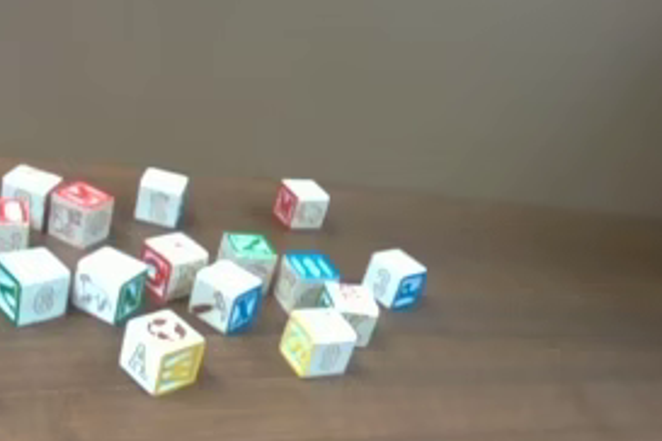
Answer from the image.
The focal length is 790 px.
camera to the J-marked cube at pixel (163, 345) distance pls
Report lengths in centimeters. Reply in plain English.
The scene depth at the J-marked cube at pixel (163, 345) is 39.7 cm.
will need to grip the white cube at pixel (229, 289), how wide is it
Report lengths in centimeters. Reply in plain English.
The estimated width of the white cube at pixel (229, 289) is 4.1 cm.
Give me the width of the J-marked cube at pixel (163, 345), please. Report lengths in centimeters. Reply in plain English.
The J-marked cube at pixel (163, 345) is roughly 4.6 cm across.
